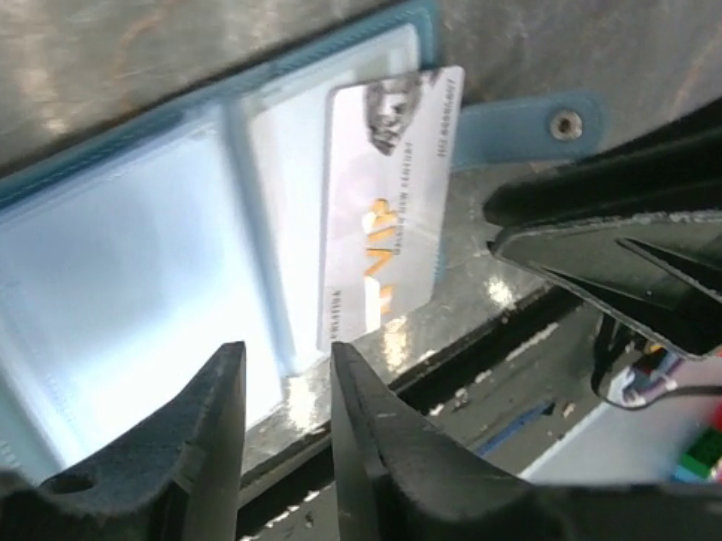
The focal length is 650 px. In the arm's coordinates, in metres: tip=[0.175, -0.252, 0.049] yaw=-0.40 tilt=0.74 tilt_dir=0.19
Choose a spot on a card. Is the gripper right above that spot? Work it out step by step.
Card: pixel (393, 116)
Going straight down, the gripper lands at: (212, 299)
Error right in the image ≈ 0.063 m
Error up in the image ≈ 0.039 m
Image right, in the arm's axes = (cos(yaw), sin(yaw)) = (cos(-0.40), sin(-0.40)) = (0.921, -0.389)
Image up, in the arm's axes = (-sin(yaw), cos(yaw)) = (0.389, 0.921)
Move = error right × image right + error up × image up = 0.063 × (0.921, -0.389) + 0.039 × (0.389, 0.921) = (0.073, 0.011) m
Target = tip + move = (0.175, -0.252) + (0.073, 0.011) = (0.248, -0.241) m
Distance to move = √(0.073² + 0.011²) = 0.074 m
Lined up (within 0.02 m)? 0.074 ≥ 0.02, so no
